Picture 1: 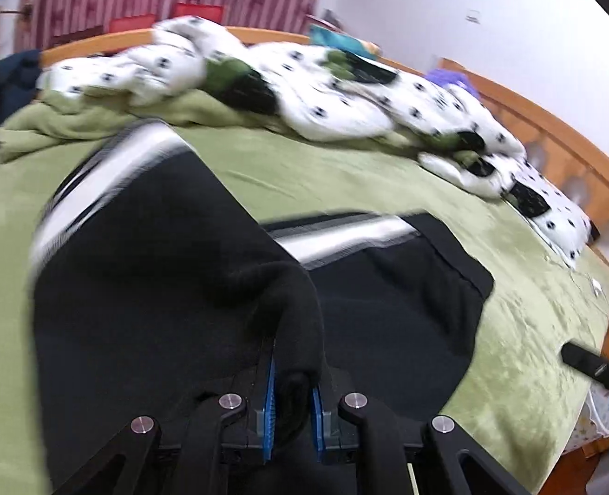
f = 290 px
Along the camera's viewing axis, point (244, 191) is forty-one centimetres out.
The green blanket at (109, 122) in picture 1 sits forty-nine centimetres from the camera.
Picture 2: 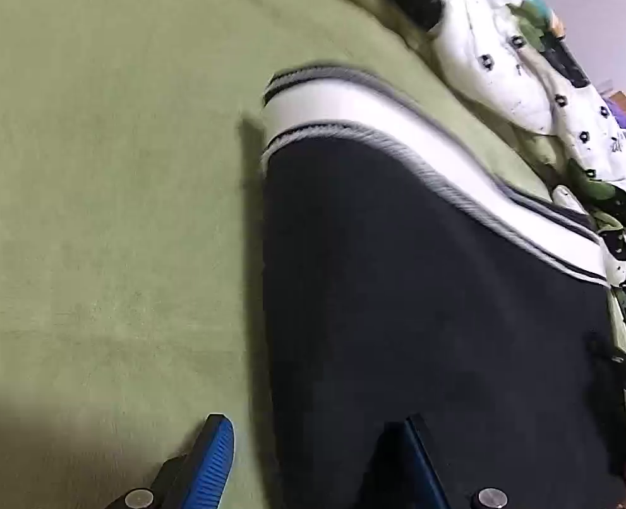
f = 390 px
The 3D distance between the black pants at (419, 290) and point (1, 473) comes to sixteen centimetres.
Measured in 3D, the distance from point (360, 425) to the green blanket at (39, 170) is fourteen centimetres.
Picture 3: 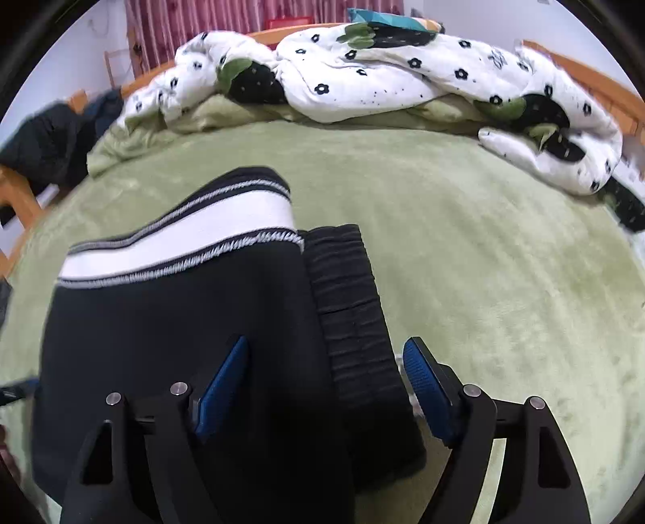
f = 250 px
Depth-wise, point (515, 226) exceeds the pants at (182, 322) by nine centimetres.
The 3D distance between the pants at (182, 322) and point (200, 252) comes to four centimetres.
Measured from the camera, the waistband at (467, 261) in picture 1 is thirty-one centimetres away.
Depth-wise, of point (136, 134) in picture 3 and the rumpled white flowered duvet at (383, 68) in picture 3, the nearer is the rumpled white flowered duvet at (383, 68) in picture 3.
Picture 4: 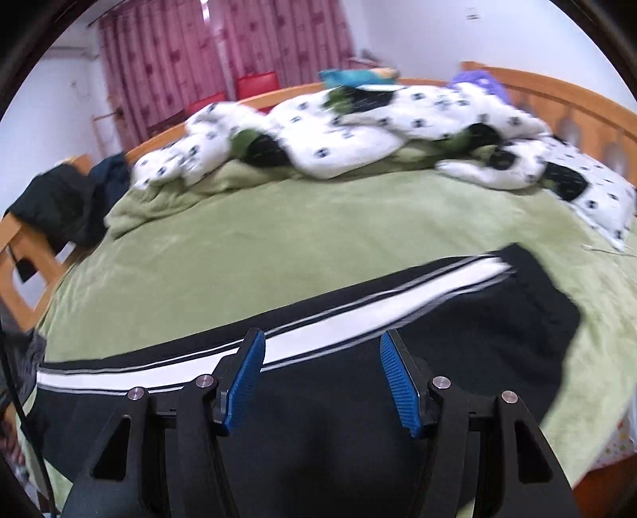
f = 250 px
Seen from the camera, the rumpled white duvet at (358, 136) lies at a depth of fifty-five centimetres.
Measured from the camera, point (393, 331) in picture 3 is sixteen centimetres away.
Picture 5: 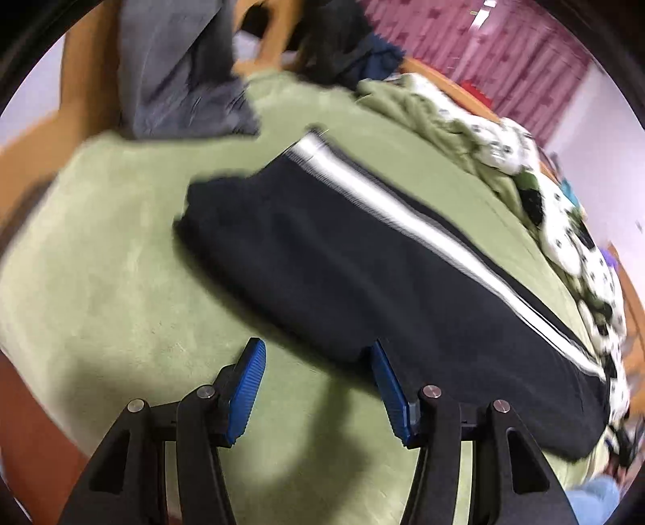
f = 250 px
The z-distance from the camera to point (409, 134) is sixty centimetres.
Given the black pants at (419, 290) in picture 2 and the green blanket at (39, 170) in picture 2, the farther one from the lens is the black pants.
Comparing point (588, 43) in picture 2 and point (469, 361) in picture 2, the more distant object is point (588, 43) in picture 2.
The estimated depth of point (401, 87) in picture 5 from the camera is sixty-seven centimetres.
